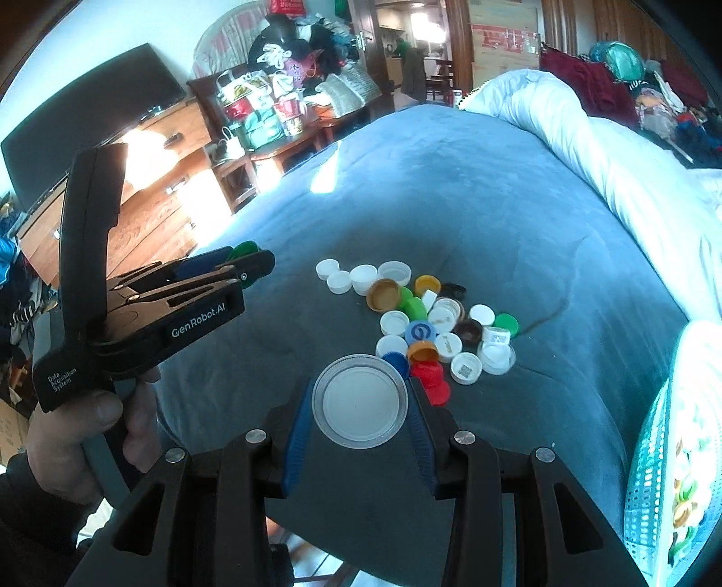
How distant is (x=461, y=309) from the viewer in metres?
0.287

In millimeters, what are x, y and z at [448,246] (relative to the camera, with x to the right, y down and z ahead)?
(131, -94, 371)

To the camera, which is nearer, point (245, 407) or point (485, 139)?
point (245, 407)

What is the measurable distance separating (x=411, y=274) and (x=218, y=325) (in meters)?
0.264

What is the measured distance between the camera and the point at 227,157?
40.11 inches

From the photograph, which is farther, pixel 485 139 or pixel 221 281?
pixel 485 139

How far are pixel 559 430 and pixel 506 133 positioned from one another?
941mm

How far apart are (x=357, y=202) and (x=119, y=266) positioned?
2.917 ft

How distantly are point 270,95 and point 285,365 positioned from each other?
1.476 meters

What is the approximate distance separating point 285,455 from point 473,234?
403mm

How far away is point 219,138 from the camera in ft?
3.303

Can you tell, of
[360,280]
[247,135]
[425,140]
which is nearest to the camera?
[360,280]

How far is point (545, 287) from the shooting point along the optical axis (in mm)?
304

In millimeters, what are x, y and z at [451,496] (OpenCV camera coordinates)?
(26, 50, 61)

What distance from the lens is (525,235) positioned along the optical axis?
1.221ft

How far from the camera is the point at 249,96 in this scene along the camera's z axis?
991 mm

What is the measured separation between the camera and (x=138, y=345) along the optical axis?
0.087 meters

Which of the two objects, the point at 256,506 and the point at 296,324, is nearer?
the point at 256,506

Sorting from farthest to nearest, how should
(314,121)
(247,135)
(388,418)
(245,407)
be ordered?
(314,121)
(247,135)
(245,407)
(388,418)

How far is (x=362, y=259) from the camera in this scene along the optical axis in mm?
372

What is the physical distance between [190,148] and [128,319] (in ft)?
3.295

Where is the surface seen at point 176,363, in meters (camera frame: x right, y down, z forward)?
(-0.237, 0.067, 0.308)

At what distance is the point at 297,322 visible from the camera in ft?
1.034
